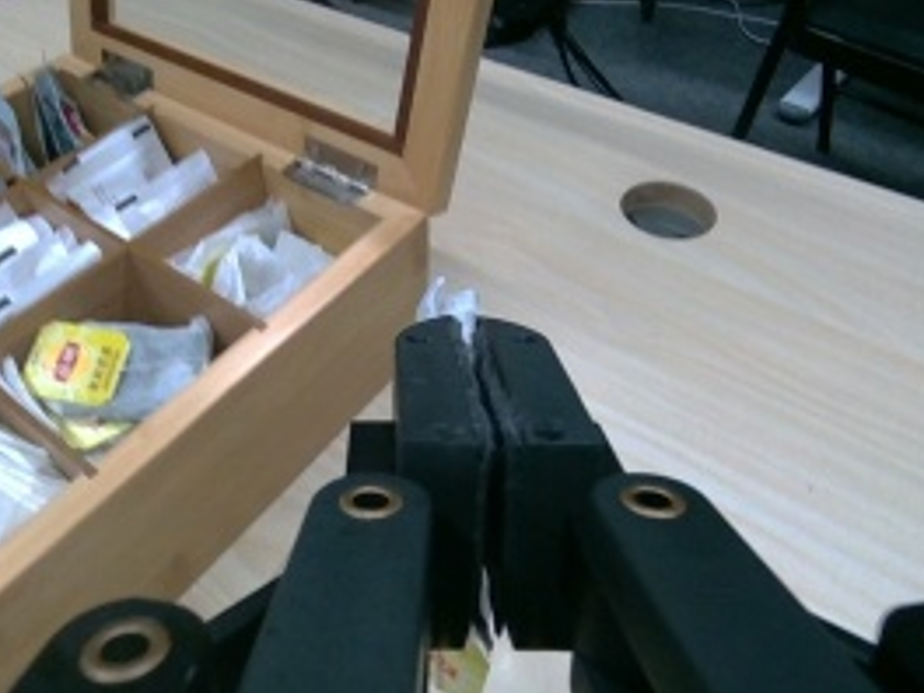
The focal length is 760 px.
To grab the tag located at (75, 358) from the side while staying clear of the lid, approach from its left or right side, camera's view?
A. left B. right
A

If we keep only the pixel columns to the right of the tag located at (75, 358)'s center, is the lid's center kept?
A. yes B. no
A

